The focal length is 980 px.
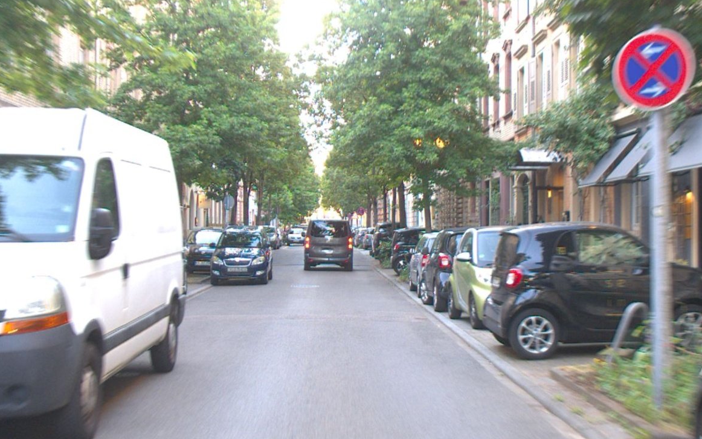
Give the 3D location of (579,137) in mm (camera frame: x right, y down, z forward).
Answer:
(5345, -1826, 22764)

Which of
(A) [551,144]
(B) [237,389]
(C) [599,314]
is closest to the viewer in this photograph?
(B) [237,389]

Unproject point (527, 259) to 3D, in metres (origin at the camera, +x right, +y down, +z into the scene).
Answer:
(2.11, 0.45, 11.63)

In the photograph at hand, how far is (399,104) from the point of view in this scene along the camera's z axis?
28.0m

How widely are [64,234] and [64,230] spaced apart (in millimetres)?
147

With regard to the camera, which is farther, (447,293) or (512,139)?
(512,139)

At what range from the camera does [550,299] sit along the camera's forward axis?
1144 cm

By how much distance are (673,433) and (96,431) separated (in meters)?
4.10

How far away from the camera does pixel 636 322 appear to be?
11.5 m

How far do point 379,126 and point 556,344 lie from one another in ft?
53.8

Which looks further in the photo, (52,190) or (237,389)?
(237,389)

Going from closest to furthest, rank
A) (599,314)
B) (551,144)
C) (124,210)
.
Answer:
1. (124,210)
2. (599,314)
3. (551,144)

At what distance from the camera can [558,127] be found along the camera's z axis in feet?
75.5

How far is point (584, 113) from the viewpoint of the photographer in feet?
76.7

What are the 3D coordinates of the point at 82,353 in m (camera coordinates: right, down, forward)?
(-1.80, 0.86, 6.56)

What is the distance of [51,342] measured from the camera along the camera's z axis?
250 inches

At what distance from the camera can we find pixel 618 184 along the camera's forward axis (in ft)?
74.9

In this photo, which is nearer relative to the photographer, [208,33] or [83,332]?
[83,332]

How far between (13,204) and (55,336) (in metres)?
2.17

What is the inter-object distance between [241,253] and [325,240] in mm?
9060

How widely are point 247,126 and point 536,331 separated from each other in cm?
1752

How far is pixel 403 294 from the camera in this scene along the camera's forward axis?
24.1 m

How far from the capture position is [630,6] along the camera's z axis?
326 inches
